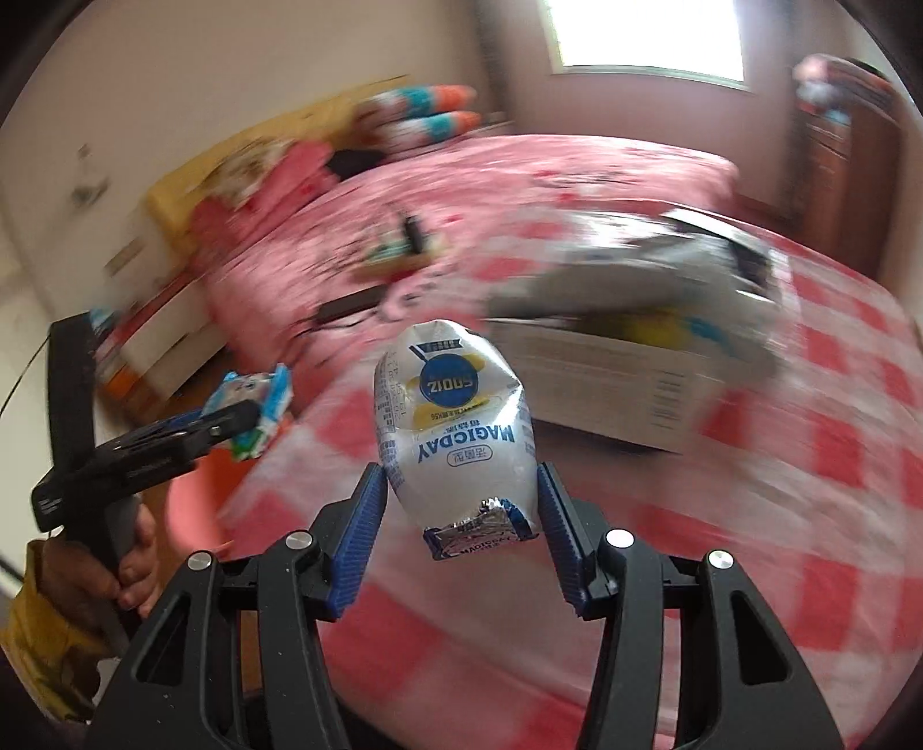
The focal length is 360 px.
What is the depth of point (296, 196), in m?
1.36
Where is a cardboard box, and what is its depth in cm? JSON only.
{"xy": [623, 381], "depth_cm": 17.8}
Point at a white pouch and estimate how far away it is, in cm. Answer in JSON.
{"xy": [459, 427], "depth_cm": 11.1}
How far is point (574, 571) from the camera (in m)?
0.07
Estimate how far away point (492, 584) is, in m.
0.16
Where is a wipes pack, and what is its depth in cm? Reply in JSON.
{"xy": [254, 398], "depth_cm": 20.6}
